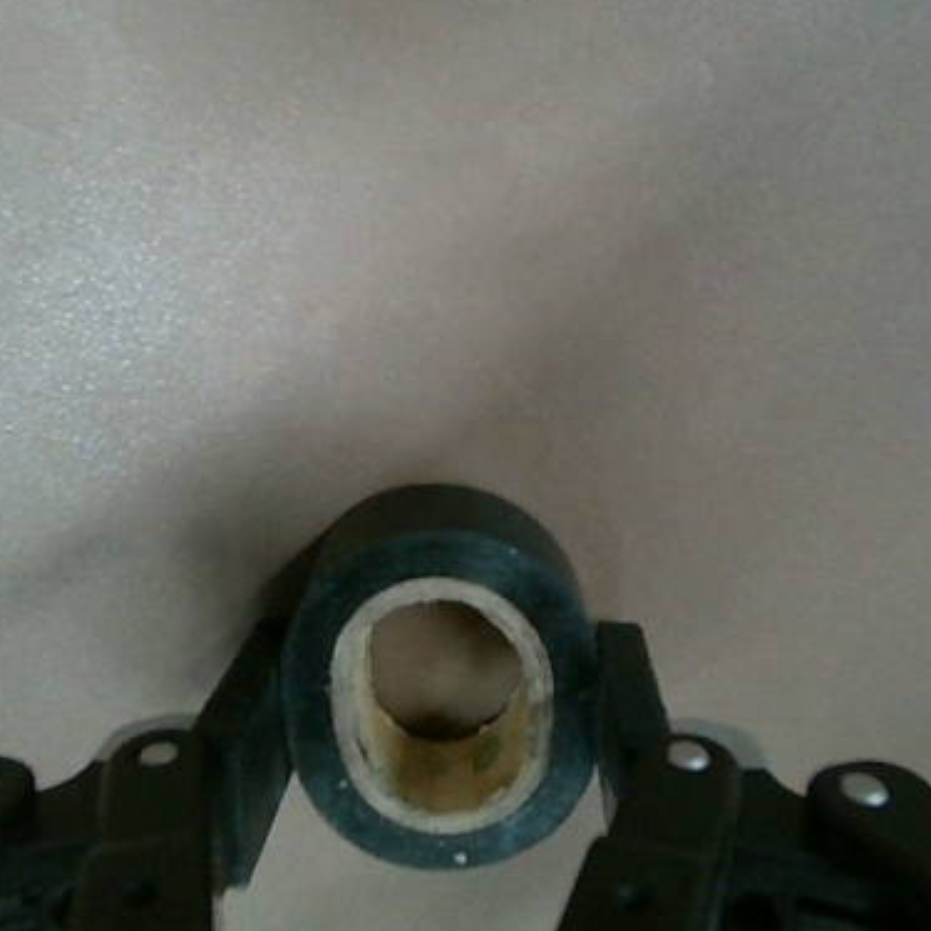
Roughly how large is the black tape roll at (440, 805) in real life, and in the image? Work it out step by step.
True size ≈ 5.6 cm
Edges: (439, 487), (439, 867)
Size in pixels = 867 - 487 = 380 px
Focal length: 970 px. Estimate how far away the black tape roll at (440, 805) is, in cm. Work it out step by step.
Distance from the camera = focal length * true size / size in pixels = 970 * 5.6 / 380 = 14.3 cm
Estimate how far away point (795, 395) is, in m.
0.152
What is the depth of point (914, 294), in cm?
15.0
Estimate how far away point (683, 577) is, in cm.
15.8
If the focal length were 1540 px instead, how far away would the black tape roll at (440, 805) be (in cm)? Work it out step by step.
Distance from the camera = focal length * true size / size in pixels = 1540 * 5.6 / 380 = 22.7 cm
